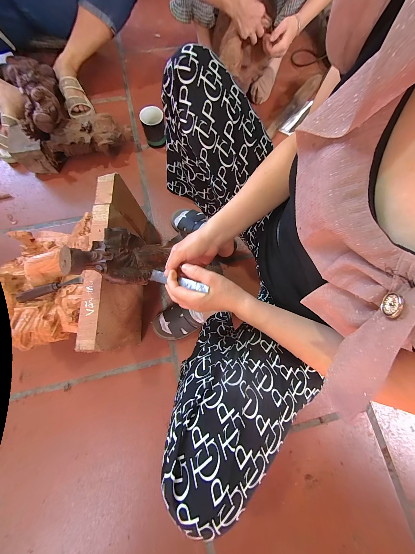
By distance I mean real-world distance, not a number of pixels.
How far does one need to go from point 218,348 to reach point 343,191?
32.6cm

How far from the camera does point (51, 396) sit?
0.548m

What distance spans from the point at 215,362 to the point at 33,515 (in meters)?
0.624

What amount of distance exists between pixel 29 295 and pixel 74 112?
728 millimetres

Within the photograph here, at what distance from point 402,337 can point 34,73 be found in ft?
3.554

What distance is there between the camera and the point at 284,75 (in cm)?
87.2

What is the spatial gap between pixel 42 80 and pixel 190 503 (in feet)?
3.708

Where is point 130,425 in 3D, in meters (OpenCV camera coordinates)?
(-0.210, 0.406, 0.545)

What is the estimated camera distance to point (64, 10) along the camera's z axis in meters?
0.706

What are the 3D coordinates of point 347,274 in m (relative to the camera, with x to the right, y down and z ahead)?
(0.116, -0.002, 0.166)

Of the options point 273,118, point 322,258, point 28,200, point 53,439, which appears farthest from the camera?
point 273,118

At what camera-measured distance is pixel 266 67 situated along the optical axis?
77.6cm

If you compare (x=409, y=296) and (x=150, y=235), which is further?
(x=150, y=235)

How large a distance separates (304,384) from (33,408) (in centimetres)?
68.9

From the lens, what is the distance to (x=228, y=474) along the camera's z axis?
0.801 feet

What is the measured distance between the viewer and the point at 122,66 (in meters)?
0.862

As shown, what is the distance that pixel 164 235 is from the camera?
2.226 feet

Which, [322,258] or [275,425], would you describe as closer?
[322,258]

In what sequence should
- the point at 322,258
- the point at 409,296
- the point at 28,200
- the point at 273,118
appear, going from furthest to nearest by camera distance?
the point at 273,118 > the point at 28,200 > the point at 322,258 > the point at 409,296

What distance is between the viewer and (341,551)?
52.6 centimetres

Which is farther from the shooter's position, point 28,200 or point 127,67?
point 127,67

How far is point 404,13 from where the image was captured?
10.1 cm

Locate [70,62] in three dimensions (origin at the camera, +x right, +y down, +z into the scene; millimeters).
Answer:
(-491, -770, 714)
